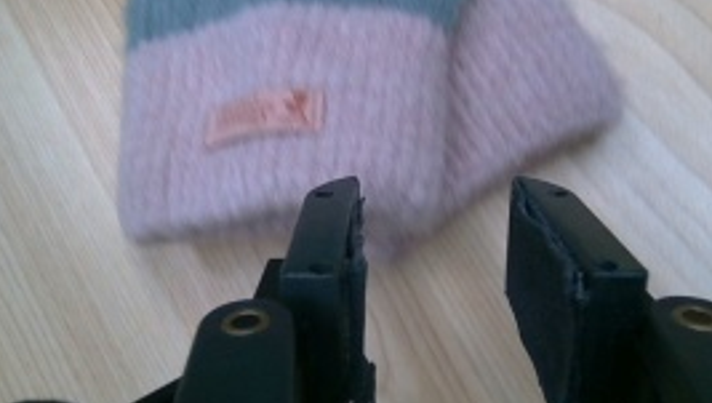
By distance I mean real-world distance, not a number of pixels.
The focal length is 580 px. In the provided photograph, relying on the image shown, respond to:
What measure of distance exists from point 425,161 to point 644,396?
80mm

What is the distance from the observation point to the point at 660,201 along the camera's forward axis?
148mm

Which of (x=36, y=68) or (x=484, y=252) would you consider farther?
(x=36, y=68)

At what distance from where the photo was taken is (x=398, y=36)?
14.6cm

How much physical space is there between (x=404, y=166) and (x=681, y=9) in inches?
3.71

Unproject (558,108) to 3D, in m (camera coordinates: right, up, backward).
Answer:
(0.053, 0.025, -0.150)

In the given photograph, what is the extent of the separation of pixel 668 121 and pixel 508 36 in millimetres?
49

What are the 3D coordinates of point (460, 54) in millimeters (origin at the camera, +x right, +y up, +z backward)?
(28, 40, -154)

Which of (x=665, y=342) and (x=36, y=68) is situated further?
(x=36, y=68)

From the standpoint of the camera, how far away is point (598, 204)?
0.15 metres

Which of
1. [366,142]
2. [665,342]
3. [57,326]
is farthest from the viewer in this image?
[57,326]

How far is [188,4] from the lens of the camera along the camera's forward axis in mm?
159

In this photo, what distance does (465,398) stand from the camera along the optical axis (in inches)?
5.71

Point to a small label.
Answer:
(265, 113)

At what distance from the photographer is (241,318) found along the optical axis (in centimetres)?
6.9

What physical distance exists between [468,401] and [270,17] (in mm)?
110

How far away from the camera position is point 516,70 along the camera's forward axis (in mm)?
153

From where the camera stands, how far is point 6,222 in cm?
17.1
